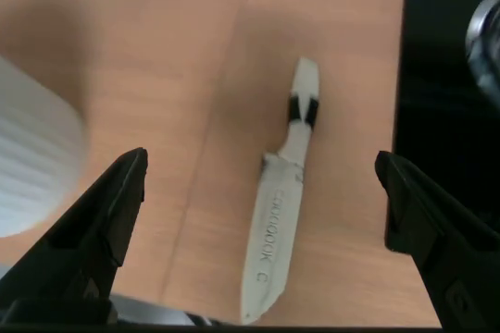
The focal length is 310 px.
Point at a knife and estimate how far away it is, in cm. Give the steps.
Pixel: (274, 222)
Edges: (258, 188), (301, 195)
Size in pixels = √((301 - 258)² + (195 - 188)²) = 44 px
Real size ≈ 4.3 cm
Distance from the camera = focal length · real size / size in pixels = 310 · 4.3 / 44 = 30.3 cm
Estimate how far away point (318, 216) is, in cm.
30.1
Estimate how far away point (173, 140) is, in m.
0.333
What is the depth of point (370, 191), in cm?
30.7
